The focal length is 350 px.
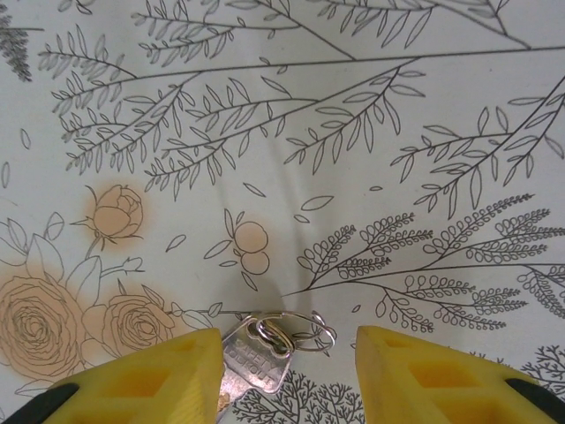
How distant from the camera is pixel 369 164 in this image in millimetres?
92

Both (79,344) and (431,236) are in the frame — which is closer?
(431,236)

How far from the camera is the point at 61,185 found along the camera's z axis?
0.112 m

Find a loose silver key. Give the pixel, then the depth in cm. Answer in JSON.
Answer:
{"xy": [257, 366], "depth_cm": 10.9}

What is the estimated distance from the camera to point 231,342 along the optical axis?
0.358ft

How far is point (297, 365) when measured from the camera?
0.106 metres

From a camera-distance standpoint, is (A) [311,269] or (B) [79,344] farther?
(B) [79,344]

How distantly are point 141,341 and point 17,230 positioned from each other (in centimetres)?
5.8

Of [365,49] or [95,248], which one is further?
[95,248]

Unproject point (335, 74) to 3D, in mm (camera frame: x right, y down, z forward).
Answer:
(13, -36, 90)

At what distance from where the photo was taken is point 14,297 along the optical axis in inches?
4.87

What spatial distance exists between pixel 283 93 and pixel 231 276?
0.056m

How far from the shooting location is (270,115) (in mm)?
95

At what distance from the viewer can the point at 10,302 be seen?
12.5 centimetres

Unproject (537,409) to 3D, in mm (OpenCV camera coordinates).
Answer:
(40, 32, 55)

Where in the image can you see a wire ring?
[305, 330]

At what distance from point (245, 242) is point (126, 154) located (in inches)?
1.80

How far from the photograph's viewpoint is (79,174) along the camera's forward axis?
110 mm

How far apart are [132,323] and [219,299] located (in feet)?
0.110
